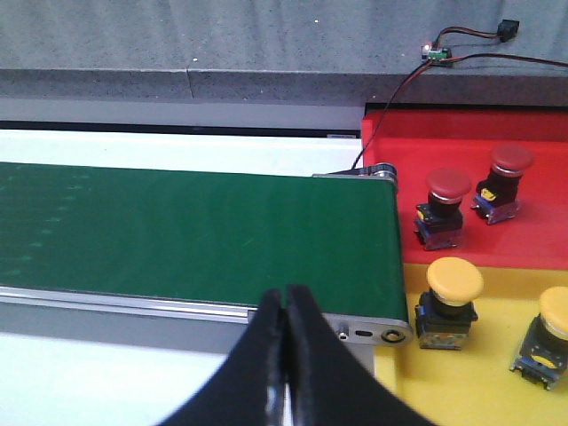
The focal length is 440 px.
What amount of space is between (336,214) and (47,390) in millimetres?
273

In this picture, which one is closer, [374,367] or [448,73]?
[374,367]

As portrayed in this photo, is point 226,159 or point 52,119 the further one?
point 52,119

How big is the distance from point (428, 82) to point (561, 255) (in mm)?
233

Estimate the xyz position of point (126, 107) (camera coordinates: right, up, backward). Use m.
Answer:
(-0.214, 0.131, -0.607)

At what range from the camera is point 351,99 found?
0.545 metres

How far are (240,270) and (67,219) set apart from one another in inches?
6.66

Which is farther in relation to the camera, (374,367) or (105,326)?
(105,326)

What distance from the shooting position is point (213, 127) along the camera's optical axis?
618mm

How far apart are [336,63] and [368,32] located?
0.346 feet

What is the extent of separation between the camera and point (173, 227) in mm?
378

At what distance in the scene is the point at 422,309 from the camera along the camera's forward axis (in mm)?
346

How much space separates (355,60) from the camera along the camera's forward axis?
21.42 inches

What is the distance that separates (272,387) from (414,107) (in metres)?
0.536

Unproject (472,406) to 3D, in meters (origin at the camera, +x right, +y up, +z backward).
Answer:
(0.139, -0.149, -0.321)

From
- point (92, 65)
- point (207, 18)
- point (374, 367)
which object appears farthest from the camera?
point (207, 18)

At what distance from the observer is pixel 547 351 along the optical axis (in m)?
0.308

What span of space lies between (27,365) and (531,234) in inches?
18.86

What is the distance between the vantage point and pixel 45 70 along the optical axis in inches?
22.15

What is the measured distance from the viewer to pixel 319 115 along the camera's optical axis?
1.911 ft

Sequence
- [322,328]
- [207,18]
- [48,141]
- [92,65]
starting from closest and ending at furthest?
[322,328]
[92,65]
[48,141]
[207,18]

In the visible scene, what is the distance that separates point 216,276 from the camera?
0.338 m

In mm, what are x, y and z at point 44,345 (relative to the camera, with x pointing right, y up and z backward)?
(-203, -123, -379)
